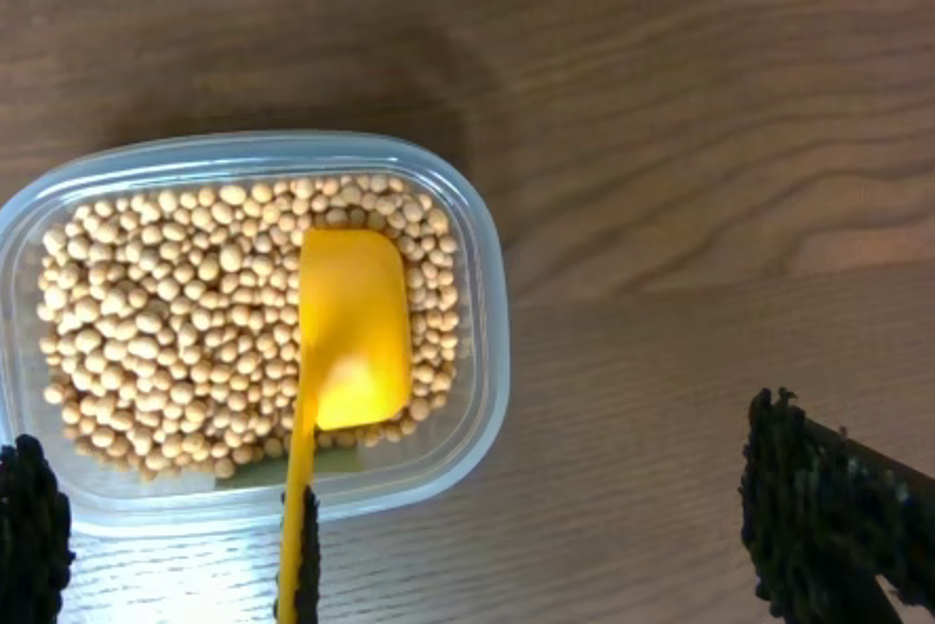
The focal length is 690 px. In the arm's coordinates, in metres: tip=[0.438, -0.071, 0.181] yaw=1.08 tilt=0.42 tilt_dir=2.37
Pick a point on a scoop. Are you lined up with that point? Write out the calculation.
Scoop: pixel (354, 300)
Spot straight below the gripper: (333, 348)
Offset right in the image ≈ 0.006 m
Offset up in the image ≈ 0.014 m
Image right, in the arm's axes = (cos(yaw), sin(yaw)) = (cos(1.08), sin(1.08)) = (0.471, 0.882)
Image up, in the arm's axes = (-sin(yaw), cos(yaw)) = (-0.882, 0.471)
Move = offset right × image right + offset up × image up = 0.006 × (0.471, 0.882) + 0.014 × (-0.882, 0.471) = (-0.010, 0.012) m
Target = tip + move = (0.438, -0.071) + (-0.010, 0.012) = (0.428, -0.059) m
Distance to move = √((-0.010)² + 0.012²) = 0.016 m
Lined up (within 0.02 m)? 0.016 < 0.02, so yes
